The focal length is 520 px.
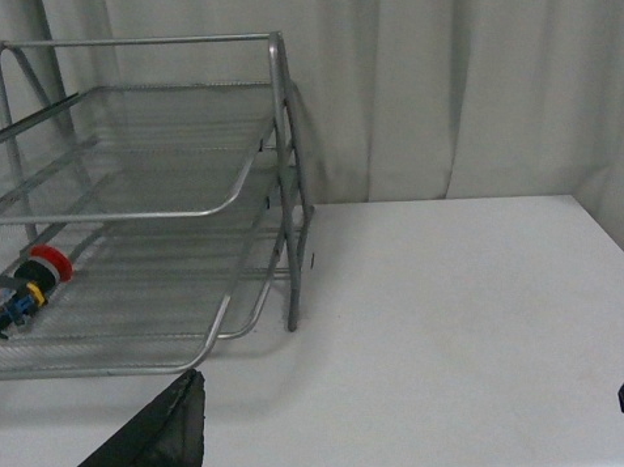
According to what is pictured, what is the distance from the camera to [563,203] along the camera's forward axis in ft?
2.500

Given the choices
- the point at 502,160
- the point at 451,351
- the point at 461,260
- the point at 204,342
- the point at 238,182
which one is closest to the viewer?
the point at 204,342

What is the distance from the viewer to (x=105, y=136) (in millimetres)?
714

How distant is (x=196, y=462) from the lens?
0.095m

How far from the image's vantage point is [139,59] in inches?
26.19

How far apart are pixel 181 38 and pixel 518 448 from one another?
54.8 centimetres

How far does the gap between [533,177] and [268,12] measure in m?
0.436

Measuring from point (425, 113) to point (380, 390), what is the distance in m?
0.404

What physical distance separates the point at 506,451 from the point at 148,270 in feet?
1.465

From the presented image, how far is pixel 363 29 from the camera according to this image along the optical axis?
2.183 feet

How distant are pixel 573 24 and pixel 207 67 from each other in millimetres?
457

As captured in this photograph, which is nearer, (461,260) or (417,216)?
(461,260)

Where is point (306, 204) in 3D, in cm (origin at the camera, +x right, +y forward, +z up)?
(-0.6, 72.4, 3.9)

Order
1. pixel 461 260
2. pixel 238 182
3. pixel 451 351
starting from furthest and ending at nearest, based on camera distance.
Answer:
pixel 461 260
pixel 451 351
pixel 238 182

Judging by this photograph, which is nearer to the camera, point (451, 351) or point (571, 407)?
point (571, 407)

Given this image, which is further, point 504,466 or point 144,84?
point 144,84

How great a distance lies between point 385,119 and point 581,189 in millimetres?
321

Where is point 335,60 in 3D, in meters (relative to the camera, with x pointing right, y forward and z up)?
(0.031, 0.676, 0.221)

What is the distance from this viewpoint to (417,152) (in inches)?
29.03

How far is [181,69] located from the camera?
2.186 feet

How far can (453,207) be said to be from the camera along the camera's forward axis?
0.762 meters

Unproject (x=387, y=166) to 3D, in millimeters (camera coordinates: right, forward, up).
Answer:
(110, 748, 96)

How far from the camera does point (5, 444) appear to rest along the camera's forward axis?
433mm
